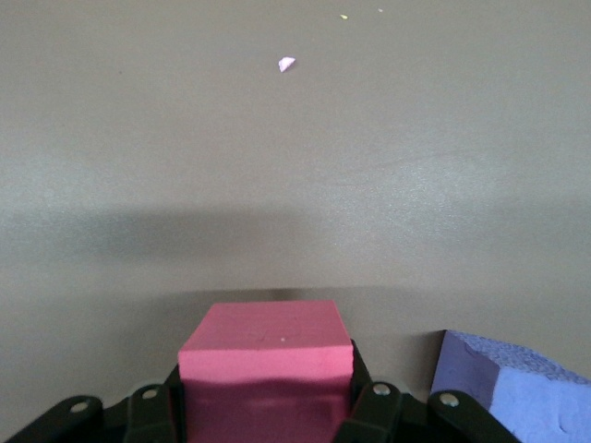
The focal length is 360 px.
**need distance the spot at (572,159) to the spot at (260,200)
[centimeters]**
19.9

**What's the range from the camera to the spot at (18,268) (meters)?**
0.217

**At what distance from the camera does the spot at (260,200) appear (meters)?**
0.220

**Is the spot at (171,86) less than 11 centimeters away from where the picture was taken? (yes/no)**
no

